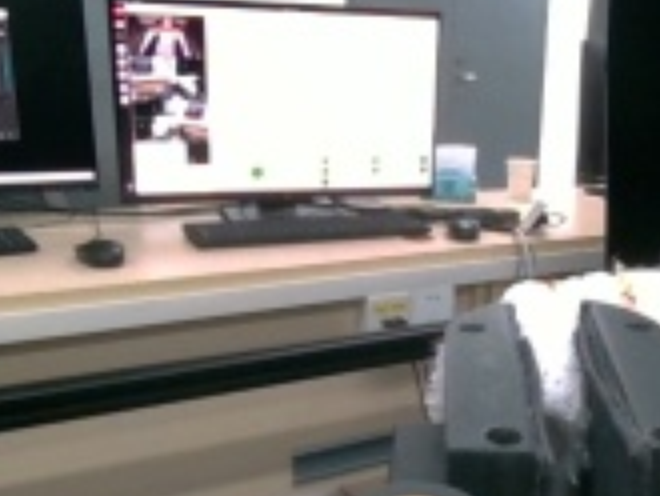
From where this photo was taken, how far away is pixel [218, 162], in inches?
64.8 in.
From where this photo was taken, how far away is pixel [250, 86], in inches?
64.3 in.
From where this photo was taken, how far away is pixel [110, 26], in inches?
60.6 in.
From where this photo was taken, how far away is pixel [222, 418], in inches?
55.1 in.
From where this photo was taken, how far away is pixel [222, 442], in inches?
55.4 in.
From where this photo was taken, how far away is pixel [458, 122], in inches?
190.9 in.
